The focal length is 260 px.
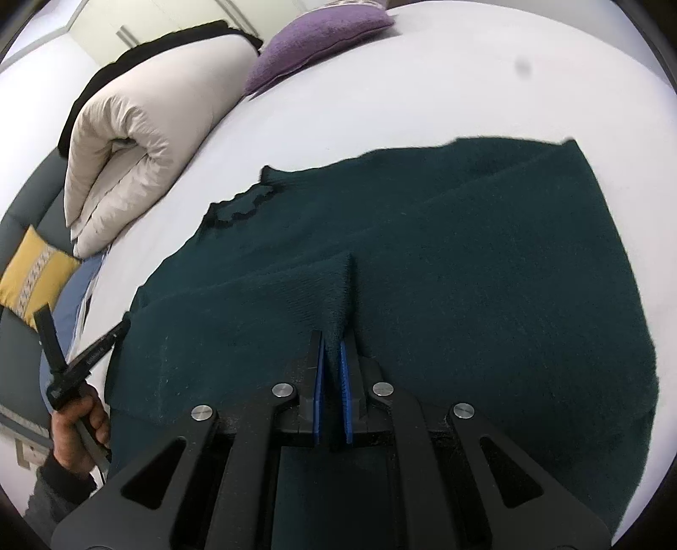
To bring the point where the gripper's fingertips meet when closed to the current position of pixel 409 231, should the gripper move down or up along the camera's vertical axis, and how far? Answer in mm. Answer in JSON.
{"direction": "up", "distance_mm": 58}

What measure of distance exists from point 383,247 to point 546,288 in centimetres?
8.7

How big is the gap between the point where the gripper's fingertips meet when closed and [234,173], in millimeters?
233

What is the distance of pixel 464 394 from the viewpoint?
8.4 cm

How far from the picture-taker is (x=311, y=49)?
1.195 ft

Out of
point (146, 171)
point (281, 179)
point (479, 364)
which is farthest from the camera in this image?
point (146, 171)

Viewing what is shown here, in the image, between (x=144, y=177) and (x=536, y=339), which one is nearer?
(x=536, y=339)

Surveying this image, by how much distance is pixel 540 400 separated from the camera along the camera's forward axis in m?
0.067

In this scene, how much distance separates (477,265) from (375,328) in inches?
2.19

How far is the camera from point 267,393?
78 mm

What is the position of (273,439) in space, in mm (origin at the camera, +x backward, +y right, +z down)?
(-60, -17, 46)

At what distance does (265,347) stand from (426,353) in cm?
8.7

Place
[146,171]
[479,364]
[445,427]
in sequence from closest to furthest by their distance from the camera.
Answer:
[445,427] → [479,364] → [146,171]

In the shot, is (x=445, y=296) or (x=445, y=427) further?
(x=445, y=296)

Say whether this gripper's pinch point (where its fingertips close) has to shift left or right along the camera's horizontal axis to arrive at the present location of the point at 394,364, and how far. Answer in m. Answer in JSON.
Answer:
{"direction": "right", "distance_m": 0.025}

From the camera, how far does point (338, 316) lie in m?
0.122

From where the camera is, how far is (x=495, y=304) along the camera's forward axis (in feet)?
0.311

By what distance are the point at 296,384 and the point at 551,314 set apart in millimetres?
105

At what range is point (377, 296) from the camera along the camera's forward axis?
0.126m

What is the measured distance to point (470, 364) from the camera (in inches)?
3.52

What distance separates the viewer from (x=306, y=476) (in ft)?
0.306

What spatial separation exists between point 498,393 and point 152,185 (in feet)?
1.867

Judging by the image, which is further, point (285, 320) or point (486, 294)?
point (285, 320)

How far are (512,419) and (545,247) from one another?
77 mm

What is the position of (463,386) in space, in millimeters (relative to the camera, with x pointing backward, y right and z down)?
(-87, 51, 45)

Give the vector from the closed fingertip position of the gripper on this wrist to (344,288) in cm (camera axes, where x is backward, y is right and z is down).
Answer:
(-0.1, 0.4, -2.8)

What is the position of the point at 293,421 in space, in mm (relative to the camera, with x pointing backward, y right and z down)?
(-70, -12, 46)
